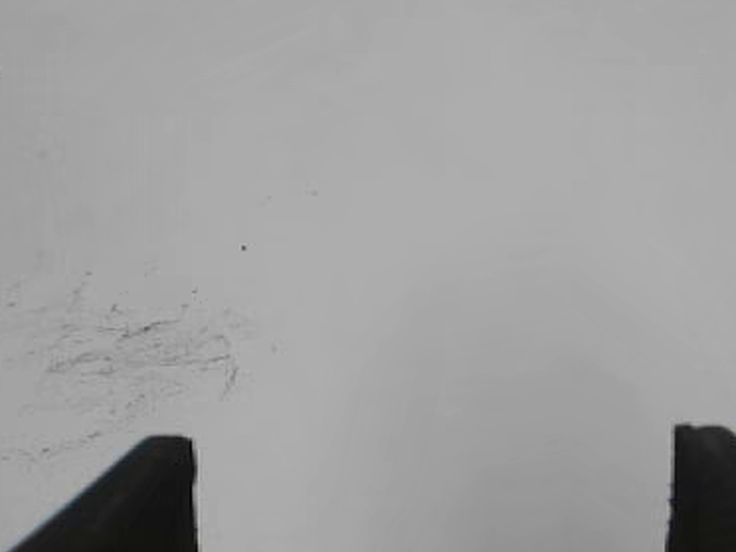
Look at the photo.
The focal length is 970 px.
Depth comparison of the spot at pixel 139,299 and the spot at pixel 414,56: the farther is the spot at pixel 414,56.
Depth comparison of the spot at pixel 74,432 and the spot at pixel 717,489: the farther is the spot at pixel 74,432.
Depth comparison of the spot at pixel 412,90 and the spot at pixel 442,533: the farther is the spot at pixel 412,90.
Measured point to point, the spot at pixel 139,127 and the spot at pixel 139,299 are 0.105 m apart.
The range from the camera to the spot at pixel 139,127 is 0.490 m.
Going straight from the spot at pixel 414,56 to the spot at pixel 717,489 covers 0.445 m.
